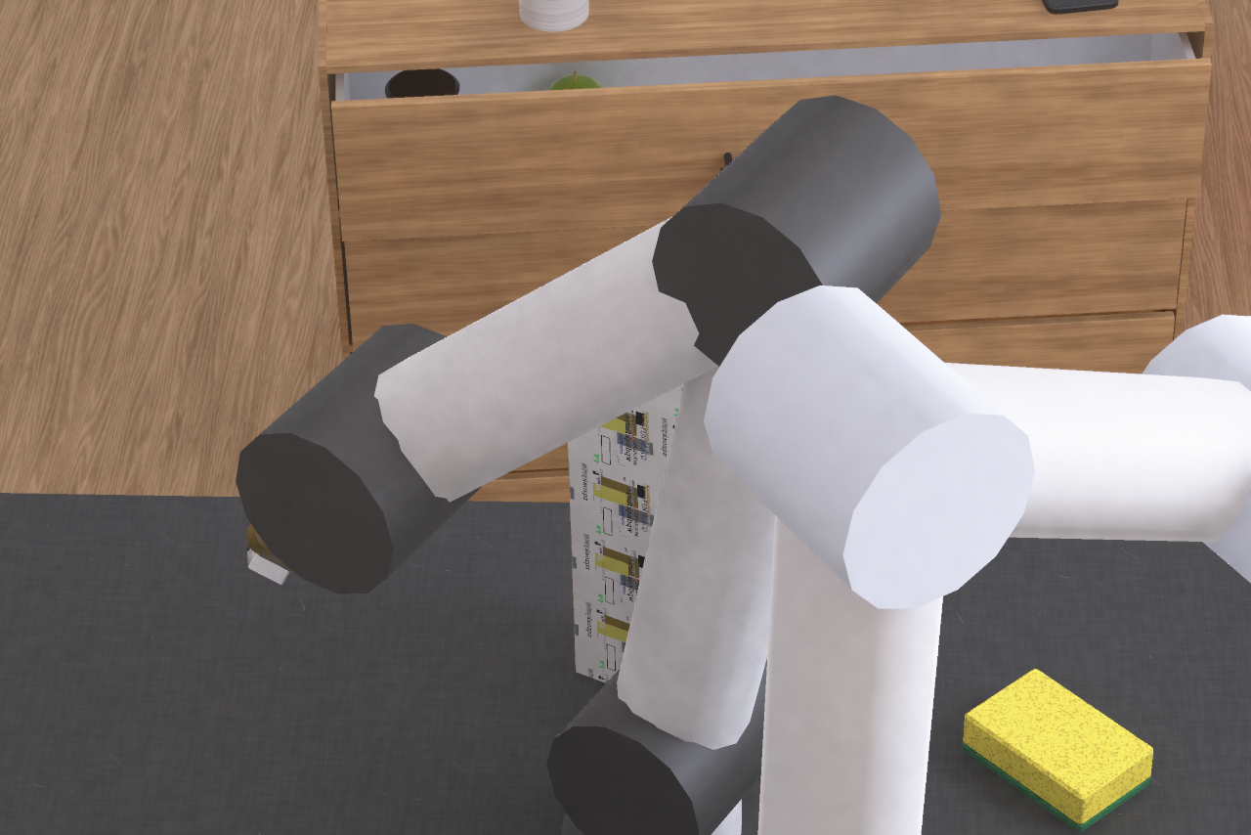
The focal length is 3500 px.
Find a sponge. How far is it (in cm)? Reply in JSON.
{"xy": [1057, 750], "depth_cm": 222.0}
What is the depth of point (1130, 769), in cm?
221.1
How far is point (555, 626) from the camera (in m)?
2.369
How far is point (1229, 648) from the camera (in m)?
2.340
